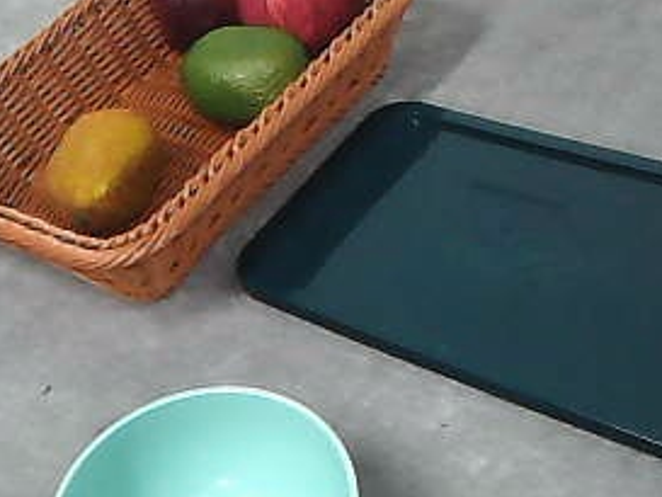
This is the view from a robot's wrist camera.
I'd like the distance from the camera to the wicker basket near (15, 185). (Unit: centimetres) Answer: 64.4 cm, roughly.
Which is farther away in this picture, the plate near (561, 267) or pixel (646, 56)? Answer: Pixel (646, 56) is the more distant one.
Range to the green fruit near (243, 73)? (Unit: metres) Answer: Roughly 0.609 m.
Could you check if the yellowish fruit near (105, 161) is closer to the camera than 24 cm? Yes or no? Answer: no
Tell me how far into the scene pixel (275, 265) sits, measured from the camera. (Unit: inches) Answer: Pixel (275, 265) sits about 22.3 in away.
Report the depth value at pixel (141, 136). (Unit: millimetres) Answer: That's 590 mm.
